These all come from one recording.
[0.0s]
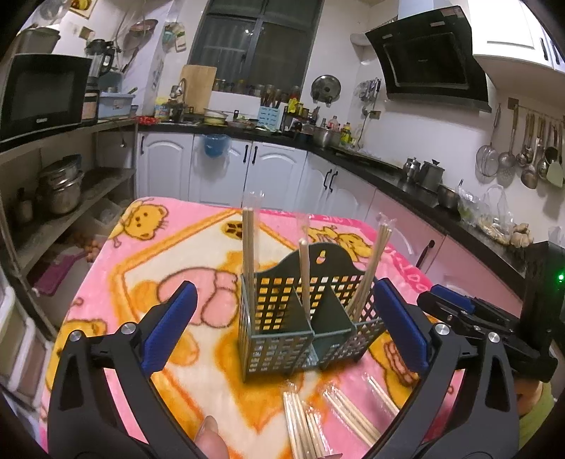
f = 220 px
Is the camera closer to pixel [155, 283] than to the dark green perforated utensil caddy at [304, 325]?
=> Nope.
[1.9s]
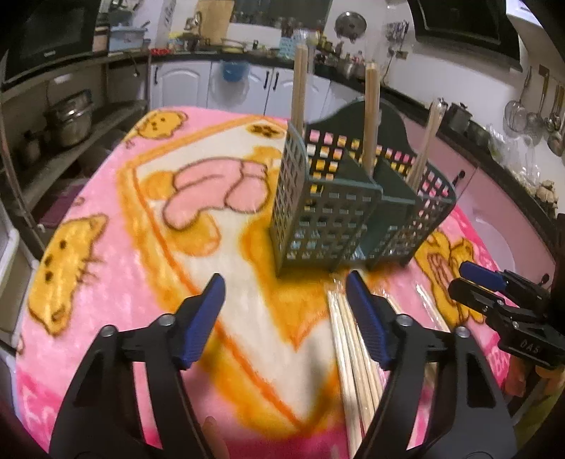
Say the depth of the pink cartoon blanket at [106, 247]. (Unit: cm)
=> Approx. 17.4 cm.
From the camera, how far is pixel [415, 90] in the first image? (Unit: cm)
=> Approx. 103.1 cm.
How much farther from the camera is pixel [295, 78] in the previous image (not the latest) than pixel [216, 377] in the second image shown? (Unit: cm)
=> 166.0 cm.
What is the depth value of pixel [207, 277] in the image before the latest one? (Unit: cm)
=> Approx. 36.8 cm.
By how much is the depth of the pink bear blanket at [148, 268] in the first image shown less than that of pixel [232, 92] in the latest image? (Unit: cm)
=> 89.1 cm.
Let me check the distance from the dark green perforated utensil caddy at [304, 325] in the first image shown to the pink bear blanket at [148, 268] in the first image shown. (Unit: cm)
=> Approx. 30.2 cm.
